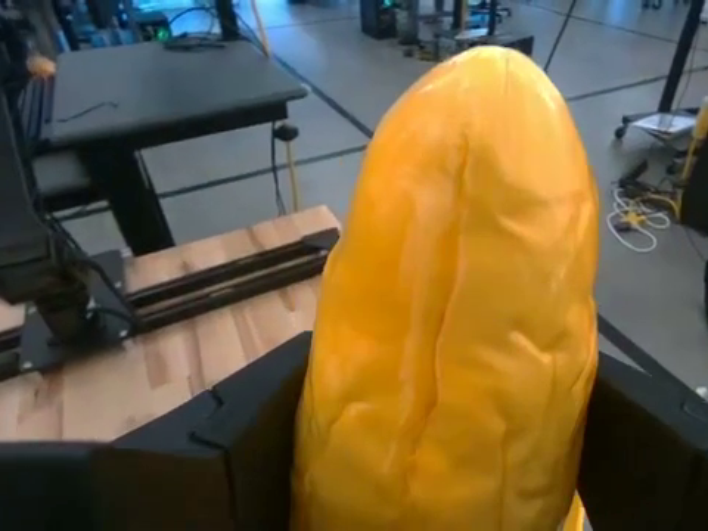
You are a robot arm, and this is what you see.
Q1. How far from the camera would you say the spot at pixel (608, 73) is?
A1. 12.5 feet

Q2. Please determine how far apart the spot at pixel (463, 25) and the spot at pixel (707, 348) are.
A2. 12.6 feet

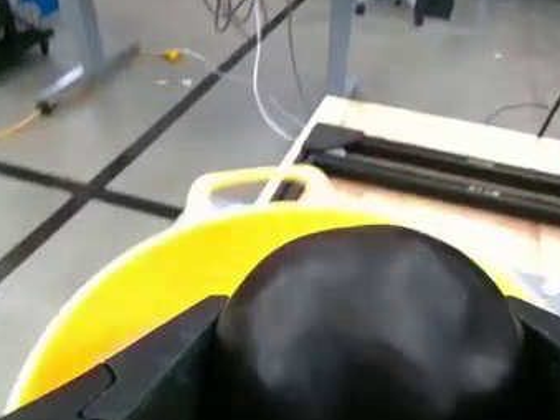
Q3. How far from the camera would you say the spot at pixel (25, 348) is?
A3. 4.7 feet

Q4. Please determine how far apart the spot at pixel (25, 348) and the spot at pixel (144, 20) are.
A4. 7.6 feet

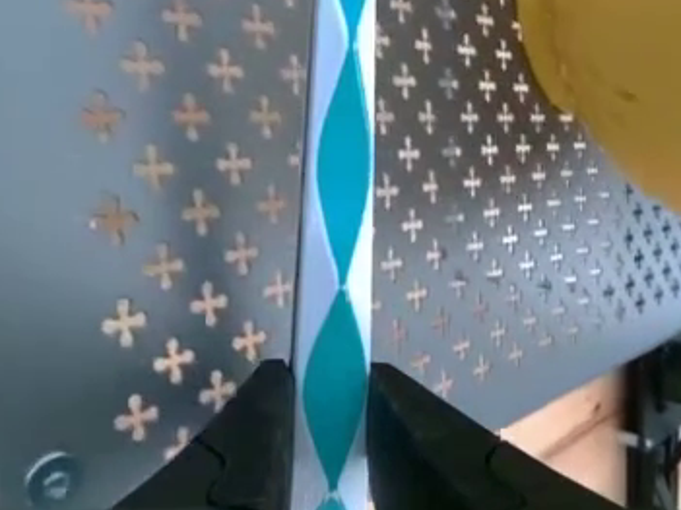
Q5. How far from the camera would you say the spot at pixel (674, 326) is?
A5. 0.8 feet

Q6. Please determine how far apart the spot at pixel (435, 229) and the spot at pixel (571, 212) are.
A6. 0.2 feet

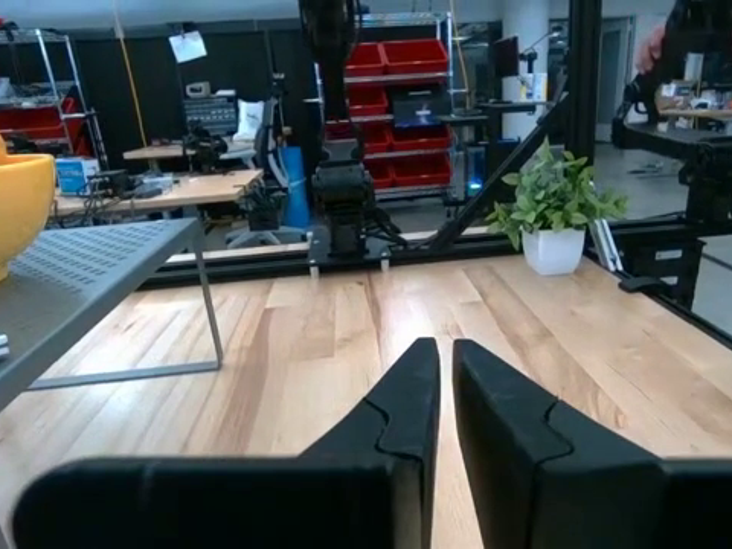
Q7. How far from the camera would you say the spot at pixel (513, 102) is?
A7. 12.5 feet

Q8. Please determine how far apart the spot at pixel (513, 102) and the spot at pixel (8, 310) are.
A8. 13.2 feet

